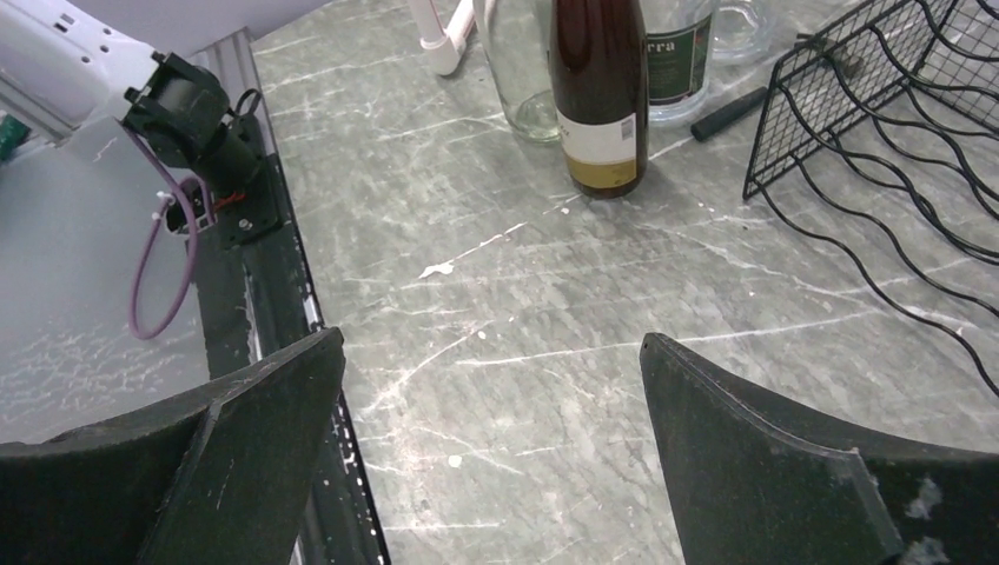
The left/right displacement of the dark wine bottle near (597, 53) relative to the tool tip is 6.5 centimetres to the right.
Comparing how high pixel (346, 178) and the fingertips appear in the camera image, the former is higher.
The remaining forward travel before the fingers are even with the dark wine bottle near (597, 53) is 26.1 centimetres.
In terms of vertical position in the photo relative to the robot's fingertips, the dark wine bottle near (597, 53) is further up.
